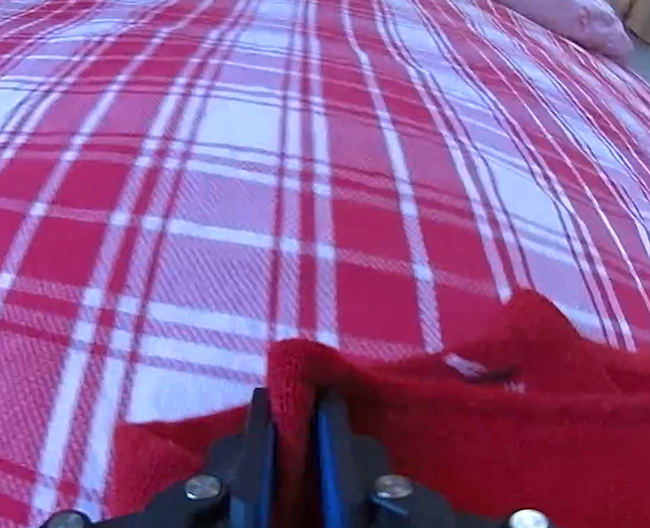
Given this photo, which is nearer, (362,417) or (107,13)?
(362,417)

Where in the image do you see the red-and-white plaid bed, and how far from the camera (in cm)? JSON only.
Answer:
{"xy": [231, 145], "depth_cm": 21.9}

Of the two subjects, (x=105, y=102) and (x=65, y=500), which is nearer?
(x=65, y=500)

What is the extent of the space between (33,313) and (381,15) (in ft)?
1.74

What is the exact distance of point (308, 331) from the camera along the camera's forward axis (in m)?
0.15

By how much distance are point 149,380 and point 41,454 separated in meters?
0.04

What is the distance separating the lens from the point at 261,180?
0.20m

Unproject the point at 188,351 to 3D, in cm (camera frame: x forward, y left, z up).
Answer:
(13.9, 4.5, -2.9)

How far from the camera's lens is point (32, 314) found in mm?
134

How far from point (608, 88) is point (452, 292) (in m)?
0.71

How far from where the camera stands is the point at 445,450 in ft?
0.41

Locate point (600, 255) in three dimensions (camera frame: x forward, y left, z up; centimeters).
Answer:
(23.8, -17.3, 0.8)

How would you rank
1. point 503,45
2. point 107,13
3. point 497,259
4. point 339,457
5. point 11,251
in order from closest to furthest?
point 339,457 < point 11,251 < point 497,259 < point 107,13 < point 503,45

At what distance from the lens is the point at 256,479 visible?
7.8cm

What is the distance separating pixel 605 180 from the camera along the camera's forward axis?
32.1 centimetres

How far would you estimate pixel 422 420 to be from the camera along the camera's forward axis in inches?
5.01

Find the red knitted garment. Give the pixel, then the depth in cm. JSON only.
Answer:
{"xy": [592, 485], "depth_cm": 12.2}

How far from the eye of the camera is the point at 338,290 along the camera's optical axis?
16.9 cm

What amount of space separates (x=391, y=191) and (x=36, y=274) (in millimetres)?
168
